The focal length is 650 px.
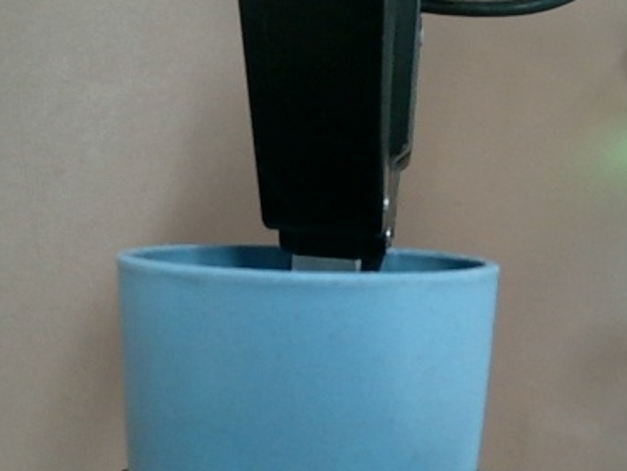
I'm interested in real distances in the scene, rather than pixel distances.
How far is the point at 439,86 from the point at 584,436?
0.35 m

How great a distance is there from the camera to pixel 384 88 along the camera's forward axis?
0.508 ft

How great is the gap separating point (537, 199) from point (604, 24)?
246 mm

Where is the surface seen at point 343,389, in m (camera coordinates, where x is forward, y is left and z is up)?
(0.105, -0.005, -0.025)

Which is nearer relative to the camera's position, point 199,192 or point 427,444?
point 427,444

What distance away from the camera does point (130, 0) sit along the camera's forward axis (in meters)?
0.55

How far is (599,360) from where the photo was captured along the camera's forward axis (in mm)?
603

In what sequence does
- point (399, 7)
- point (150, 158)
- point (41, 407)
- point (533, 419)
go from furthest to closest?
point (533, 419) > point (150, 158) > point (41, 407) > point (399, 7)

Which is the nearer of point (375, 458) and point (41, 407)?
point (375, 458)

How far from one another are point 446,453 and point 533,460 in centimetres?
49.4

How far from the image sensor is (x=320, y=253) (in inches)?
6.90

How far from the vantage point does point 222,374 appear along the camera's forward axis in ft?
0.35

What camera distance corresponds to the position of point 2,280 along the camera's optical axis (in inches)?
18.03

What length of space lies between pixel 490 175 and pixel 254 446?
549 millimetres

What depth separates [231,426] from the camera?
10.7cm

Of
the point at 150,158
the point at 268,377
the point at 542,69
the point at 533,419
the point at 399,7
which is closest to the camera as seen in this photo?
the point at 268,377

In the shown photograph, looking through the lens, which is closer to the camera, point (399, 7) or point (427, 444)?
point (427, 444)

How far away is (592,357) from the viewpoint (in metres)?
0.60

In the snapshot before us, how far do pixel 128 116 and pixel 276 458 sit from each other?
0.45 m

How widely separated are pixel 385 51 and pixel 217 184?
1.273 feet

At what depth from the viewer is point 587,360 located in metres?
0.60

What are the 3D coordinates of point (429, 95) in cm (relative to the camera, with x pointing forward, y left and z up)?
(61.9, -11.0, 13.2)

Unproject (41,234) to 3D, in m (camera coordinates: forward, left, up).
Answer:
(0.475, 0.194, 0.000)
